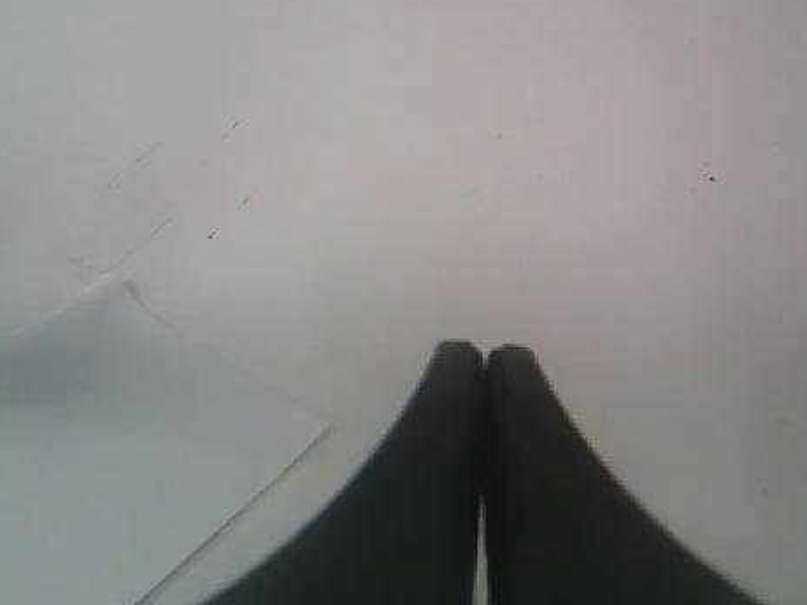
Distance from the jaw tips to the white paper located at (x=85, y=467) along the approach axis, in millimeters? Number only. 143
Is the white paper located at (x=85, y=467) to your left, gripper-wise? yes
